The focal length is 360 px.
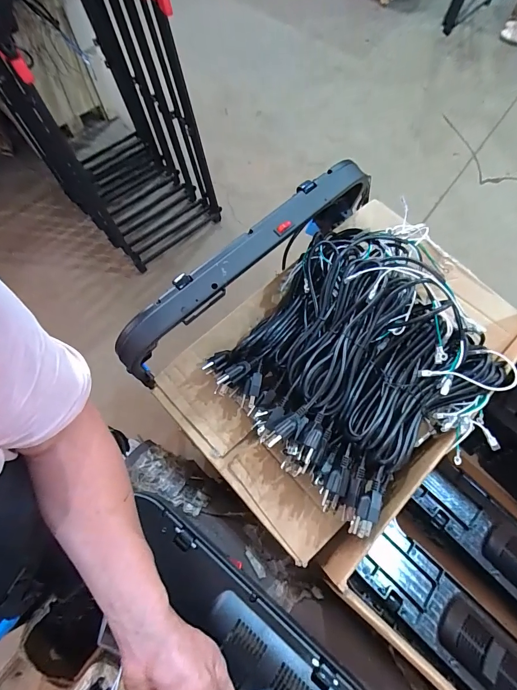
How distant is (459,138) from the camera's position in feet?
5.849

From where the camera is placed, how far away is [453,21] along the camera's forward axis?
177.2 cm

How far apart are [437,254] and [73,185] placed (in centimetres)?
160.3

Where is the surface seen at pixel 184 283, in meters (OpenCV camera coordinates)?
(-0.098, -0.083, 0.474)

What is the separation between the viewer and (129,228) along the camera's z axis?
1744 millimetres

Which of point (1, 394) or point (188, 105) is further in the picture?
point (188, 105)

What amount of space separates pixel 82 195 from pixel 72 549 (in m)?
1.612

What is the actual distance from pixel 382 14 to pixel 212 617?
107.97 inches

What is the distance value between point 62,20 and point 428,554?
8.460ft

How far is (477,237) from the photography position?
1.651 m

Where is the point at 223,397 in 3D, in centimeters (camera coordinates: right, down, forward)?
(-5.5, 8.2, 56.1)

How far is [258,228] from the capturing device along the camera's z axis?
496 mm

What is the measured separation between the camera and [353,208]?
0.653m

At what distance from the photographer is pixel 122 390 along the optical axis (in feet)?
5.355

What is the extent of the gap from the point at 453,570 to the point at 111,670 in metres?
0.569

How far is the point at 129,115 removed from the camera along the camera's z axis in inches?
76.29

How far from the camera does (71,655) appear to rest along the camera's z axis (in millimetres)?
607

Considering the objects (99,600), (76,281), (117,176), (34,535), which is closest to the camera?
(99,600)

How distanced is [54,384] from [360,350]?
374 mm

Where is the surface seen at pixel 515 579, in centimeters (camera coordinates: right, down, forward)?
(44.5, 40.5, 61.4)

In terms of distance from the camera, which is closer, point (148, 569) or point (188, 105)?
point (148, 569)

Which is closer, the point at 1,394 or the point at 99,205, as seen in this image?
the point at 1,394

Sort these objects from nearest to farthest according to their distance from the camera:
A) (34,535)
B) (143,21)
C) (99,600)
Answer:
(99,600) → (34,535) → (143,21)
